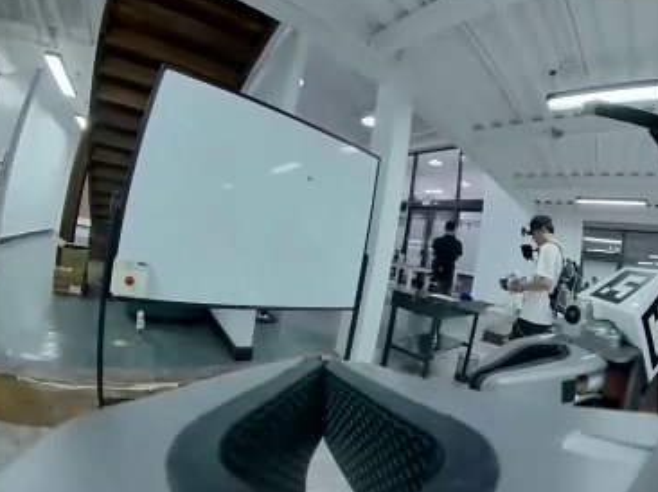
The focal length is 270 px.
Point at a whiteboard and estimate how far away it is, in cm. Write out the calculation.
Pixel: (247, 205)
Edge pixels: (231, 305), (267, 107)
Span in pixels = √((267 − 231)² + (305 − 107)²) = 201 px
True span ≈ 87.3 cm
Distance from the camera = focal length × true span / span in pixels = 270 × 87.3 / 201 = 117.3 cm
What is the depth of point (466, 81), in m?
2.287
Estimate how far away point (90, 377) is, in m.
0.998
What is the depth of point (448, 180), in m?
5.128
